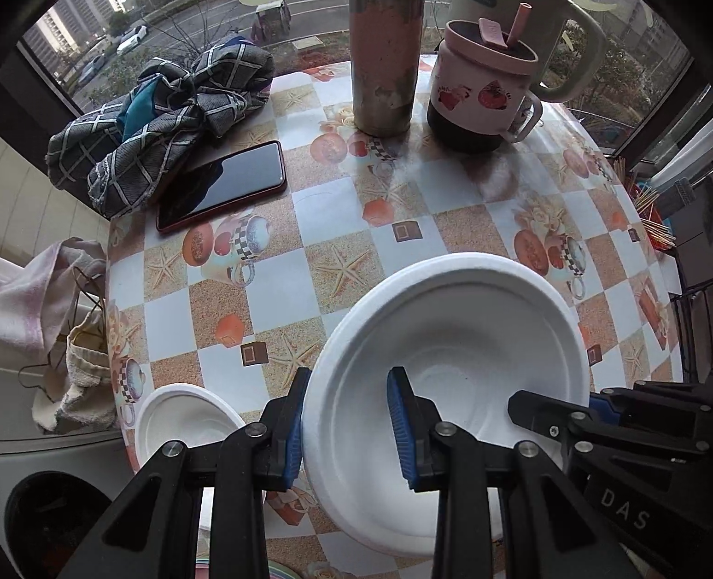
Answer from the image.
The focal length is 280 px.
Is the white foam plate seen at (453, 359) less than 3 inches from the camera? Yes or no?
No.
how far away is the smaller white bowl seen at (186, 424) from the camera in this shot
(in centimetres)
Looking through the camera, the smaller white bowl seen at (186, 424) is about 21.0 centimetres away.
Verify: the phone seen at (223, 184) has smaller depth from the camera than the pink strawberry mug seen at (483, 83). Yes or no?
No.
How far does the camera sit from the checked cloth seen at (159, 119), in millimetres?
From where the picture was taken, the checked cloth seen at (159, 119) is about 219 millimetres away.
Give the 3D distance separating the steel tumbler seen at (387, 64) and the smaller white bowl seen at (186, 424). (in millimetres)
Between the steel tumbler seen at (387, 64) and the smaller white bowl seen at (186, 424), the distance is 378 millimetres.
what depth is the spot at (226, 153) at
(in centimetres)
The range from the camera to the spot at (226, 153) is 29.6 centimetres.
